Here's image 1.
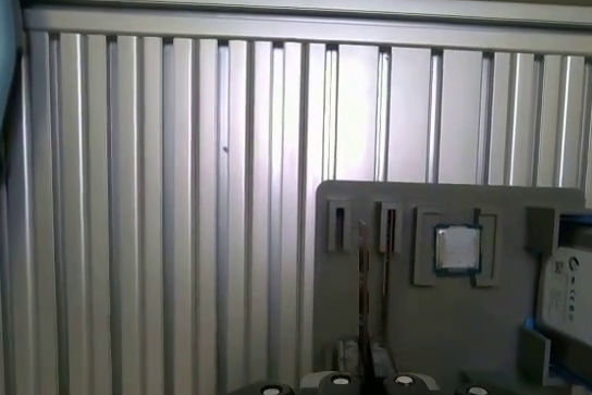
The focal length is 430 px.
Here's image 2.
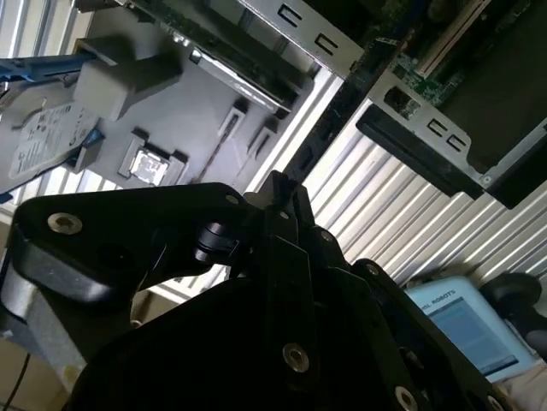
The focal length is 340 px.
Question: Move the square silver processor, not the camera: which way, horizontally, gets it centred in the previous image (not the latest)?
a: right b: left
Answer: b

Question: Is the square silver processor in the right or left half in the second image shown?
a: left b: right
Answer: a

